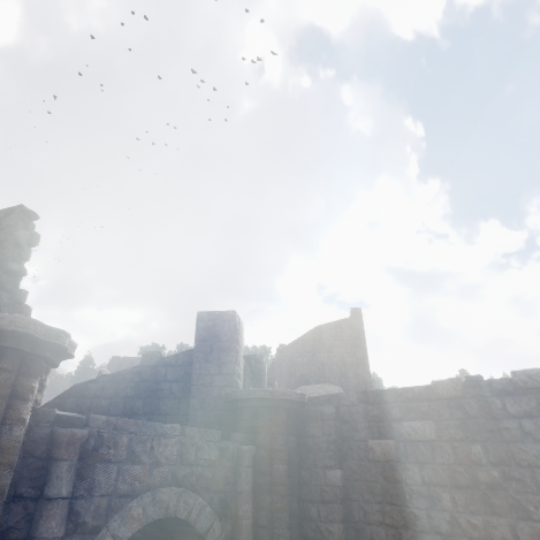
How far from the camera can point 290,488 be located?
370 inches

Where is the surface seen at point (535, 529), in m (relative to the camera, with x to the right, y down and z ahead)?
(4.53, 4.46, 6.97)

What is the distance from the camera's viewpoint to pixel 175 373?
452 inches

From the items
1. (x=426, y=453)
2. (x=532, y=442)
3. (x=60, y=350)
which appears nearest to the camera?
(x=60, y=350)

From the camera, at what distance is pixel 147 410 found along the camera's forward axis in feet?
36.4

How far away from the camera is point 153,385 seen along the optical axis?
1142cm

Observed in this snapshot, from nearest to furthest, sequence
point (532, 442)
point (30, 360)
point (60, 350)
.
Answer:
point (30, 360) → point (60, 350) → point (532, 442)

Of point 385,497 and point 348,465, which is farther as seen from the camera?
point 348,465

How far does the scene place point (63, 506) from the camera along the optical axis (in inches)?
215

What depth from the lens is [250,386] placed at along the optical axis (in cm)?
1512

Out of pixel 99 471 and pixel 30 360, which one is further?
pixel 99 471

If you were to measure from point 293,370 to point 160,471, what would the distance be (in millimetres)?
37324

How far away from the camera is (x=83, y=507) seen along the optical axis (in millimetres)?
5861

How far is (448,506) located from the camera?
789 centimetres

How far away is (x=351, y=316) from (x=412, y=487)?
38.0m

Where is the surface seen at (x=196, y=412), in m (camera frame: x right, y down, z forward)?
(-2.18, 4.12, 10.62)

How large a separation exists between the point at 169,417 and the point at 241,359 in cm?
277

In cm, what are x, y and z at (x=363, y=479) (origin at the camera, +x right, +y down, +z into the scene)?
(212, 491, 905)

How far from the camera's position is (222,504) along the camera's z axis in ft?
26.9

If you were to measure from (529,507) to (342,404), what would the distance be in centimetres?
402

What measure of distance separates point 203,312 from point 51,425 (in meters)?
6.42

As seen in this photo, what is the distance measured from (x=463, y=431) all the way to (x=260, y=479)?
4681mm

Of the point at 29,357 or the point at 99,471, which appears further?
the point at 99,471
